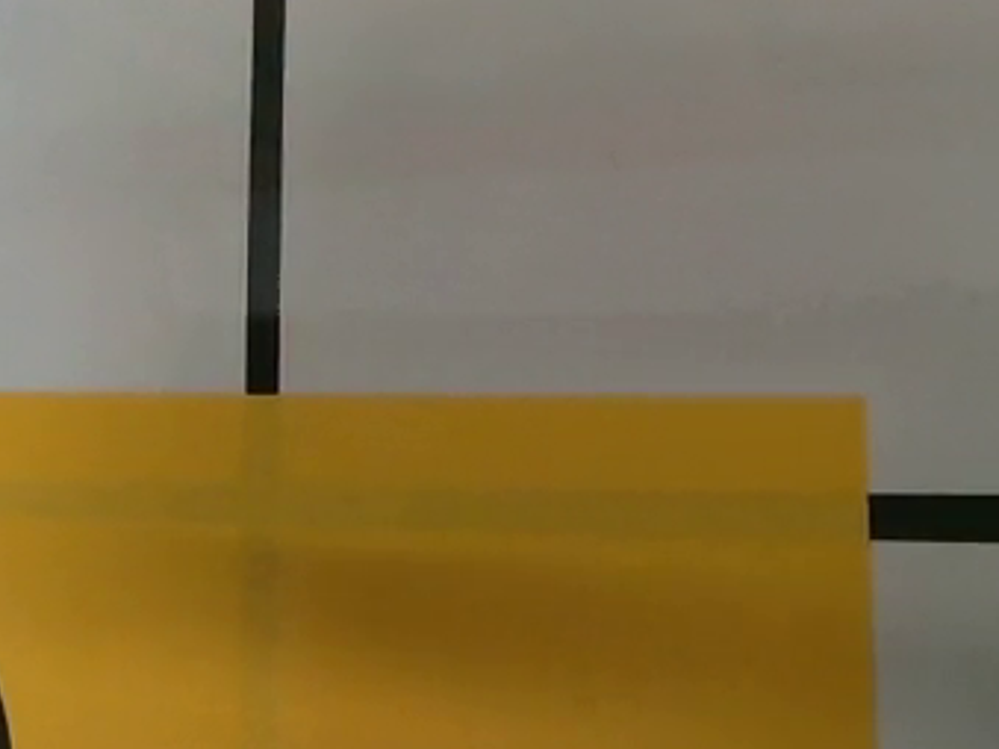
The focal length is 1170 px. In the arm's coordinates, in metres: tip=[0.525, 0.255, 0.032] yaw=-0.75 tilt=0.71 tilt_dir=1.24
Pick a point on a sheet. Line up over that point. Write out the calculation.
Sheet: pixel (449, 679)
Where the gripper would land: (586, 680)
Gap right in the image: about -0.013 m
Gap up in the image: about 0.000 m
Image right, in the arm's axes = (cos(yaw), sin(yaw)) = (cos(-0.75), sin(-0.75)) = (0.732, -0.682)
Image up, in the arm's axes = (-sin(yaw), cos(yaw)) = (0.682, 0.732)
Move = gap right * image right + gap up * image up = -0.013 * (0.732, -0.682) + 0.000 * (0.682, 0.732) = (-0.010, 0.009) m
Target = tip + move = (0.525, 0.255) + (-0.010, 0.009) = (0.515, 0.264) m
Distance to move = sqrt((-0.010)^2 + 0.009^2) = 0.013 m
Lined up to begin with (within 0.02 m)? 0.013 < 0.02, so yes
